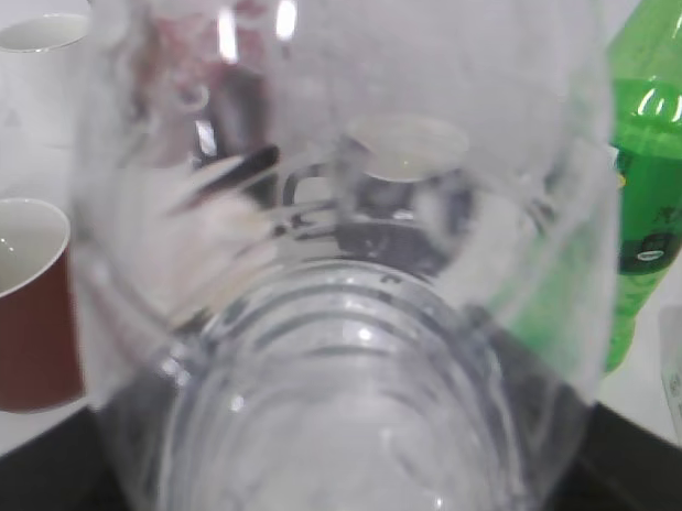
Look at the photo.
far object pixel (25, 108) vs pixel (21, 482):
pixel (25, 108)
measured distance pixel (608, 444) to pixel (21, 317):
241 millimetres
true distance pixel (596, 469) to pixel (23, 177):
443 millimetres
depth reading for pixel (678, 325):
289 millimetres
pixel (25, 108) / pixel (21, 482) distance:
446 millimetres
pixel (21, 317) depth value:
238 millimetres
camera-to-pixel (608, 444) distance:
70 millimetres
